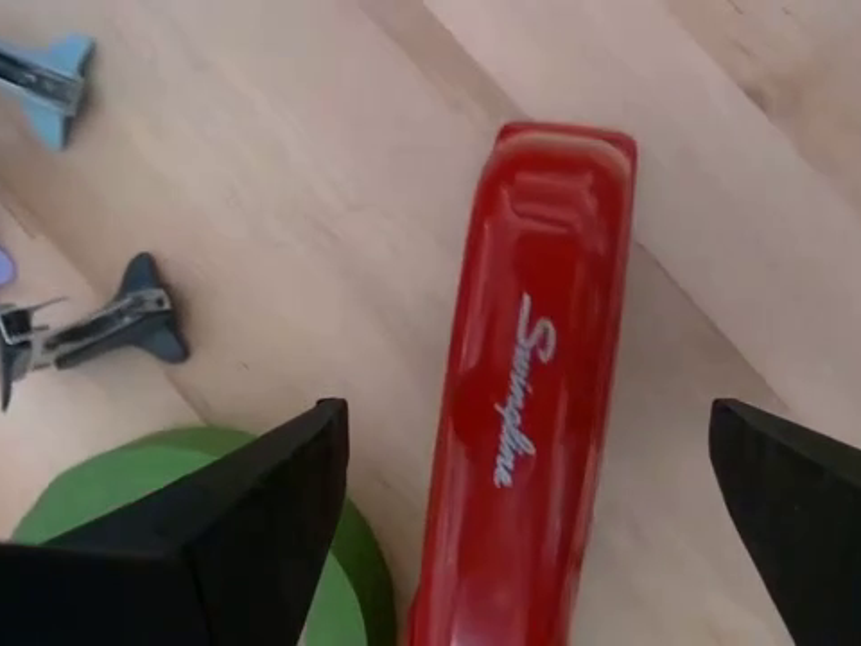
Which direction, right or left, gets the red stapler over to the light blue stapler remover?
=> left
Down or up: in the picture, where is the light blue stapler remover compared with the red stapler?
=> up
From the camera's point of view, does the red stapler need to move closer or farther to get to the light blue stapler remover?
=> farther
